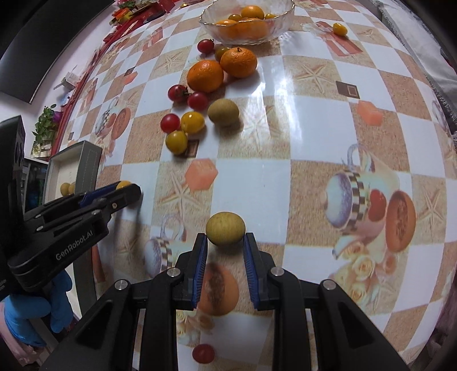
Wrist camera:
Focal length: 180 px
Prompt: In a left-right mirrored copy of this photo, which side shows the tray seen at [88, 160], right or left?
Response: right

Prompt: If this photo were flipped horizontally, which side would the tray seen at [88, 160] be on, left or right?
Response: right

